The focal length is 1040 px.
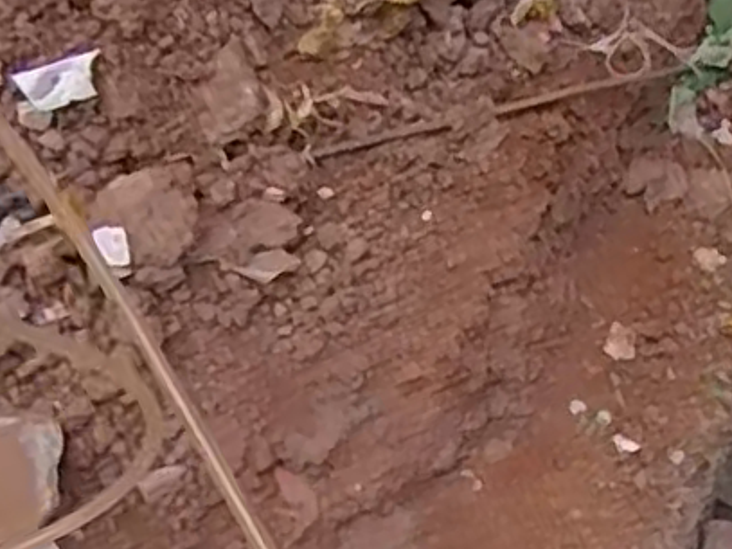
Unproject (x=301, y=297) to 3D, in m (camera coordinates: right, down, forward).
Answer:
(-0.065, 0.024, 1.066)

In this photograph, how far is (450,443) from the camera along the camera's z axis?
1228 mm

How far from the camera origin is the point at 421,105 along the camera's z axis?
114.9 centimetres

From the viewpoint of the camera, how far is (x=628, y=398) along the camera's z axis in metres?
1.342

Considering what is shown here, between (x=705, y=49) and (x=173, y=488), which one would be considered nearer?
(x=173, y=488)

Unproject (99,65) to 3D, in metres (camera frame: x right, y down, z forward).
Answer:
(-0.249, -0.196, 0.998)

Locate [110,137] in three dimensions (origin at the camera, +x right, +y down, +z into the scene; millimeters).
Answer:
(-242, -131, 1011)

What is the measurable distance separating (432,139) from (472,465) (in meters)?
0.404

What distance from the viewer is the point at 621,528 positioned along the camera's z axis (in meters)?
1.266

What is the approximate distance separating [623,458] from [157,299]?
645 millimetres

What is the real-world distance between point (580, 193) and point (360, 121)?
35.1 cm

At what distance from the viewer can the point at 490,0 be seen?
1196mm

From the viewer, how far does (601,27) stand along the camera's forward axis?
4.258ft

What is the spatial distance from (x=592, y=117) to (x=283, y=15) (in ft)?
1.413

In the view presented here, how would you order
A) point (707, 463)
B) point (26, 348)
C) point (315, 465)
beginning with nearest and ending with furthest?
point (26, 348) → point (315, 465) → point (707, 463)

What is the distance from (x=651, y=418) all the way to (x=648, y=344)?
101 mm

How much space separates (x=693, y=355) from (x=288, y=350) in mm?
596

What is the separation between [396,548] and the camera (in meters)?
1.180

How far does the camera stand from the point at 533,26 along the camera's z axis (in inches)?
47.93

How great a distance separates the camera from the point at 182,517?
1009mm

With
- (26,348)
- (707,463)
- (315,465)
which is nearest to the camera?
(26,348)

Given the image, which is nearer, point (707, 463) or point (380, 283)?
point (380, 283)

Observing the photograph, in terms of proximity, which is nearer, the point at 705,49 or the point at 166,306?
the point at 166,306
